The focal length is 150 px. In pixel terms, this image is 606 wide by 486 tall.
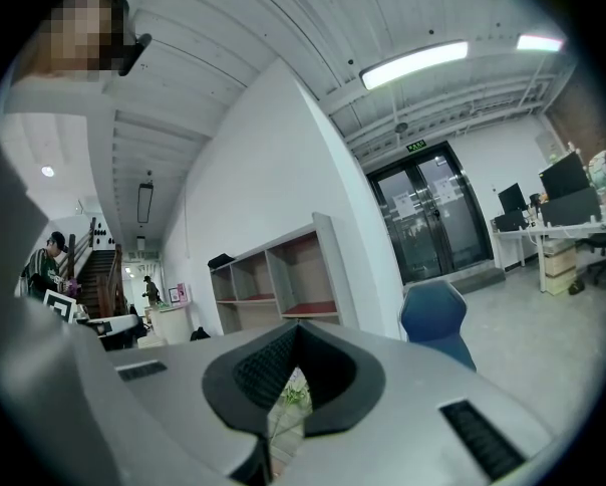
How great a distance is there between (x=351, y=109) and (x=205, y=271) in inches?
99.70

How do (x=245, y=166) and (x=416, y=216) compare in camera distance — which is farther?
(x=416, y=216)

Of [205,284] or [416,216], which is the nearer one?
[205,284]

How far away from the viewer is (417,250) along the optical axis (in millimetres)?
2462

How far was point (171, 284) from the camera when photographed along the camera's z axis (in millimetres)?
2419

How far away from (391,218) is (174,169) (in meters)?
3.817

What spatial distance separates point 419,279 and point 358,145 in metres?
2.596

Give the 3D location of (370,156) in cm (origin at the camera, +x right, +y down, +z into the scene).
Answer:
(126.4, -160.3, 244.2)

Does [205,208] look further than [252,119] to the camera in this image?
Yes

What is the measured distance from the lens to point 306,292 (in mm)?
653

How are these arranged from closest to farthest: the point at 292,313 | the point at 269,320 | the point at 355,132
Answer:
the point at 292,313 → the point at 269,320 → the point at 355,132

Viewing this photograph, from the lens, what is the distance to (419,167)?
233.1 cm

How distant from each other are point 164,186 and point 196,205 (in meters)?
1.234

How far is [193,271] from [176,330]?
0.693 meters

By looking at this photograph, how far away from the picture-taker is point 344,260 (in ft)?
1.806

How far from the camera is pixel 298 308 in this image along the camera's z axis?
59.1cm

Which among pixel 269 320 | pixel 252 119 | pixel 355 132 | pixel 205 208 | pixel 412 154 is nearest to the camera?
pixel 269 320

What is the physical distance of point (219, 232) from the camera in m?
1.088

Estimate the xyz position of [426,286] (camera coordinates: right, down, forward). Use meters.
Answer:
(0.857, 0.300, 0.857)

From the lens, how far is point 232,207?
97.8 centimetres

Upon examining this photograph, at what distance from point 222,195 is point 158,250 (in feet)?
13.505

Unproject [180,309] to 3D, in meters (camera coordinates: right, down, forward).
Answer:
(-1.321, 0.727, 1.264)

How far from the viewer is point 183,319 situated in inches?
49.75
